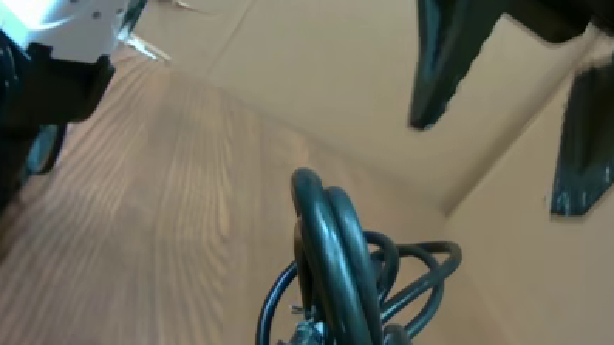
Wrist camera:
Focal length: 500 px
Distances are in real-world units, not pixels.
distance from the point at (560, 211) to the point at (552, 331) is roughly 714 mm
Depth comparison of the point at (568, 226) and the point at (76, 109): the farther is the point at (568, 226).
From the viewpoint of this photo, the point at (552, 331) is 762 mm away.
The Euclidean distance from the point at (568, 226) to the point at (51, 324) measures 778 mm.
From where the picture was taken, the point at (64, 265) is about 432 mm away.
